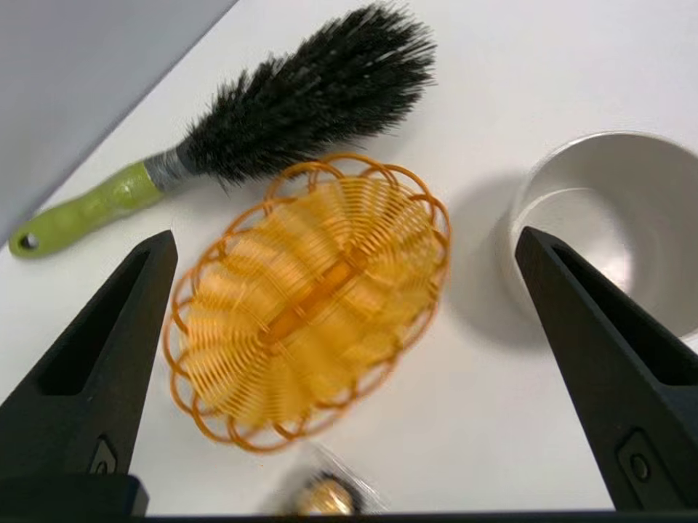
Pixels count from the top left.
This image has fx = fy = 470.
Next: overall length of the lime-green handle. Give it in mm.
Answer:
114mm
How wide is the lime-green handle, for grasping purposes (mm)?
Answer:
24mm
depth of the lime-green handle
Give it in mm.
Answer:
319mm
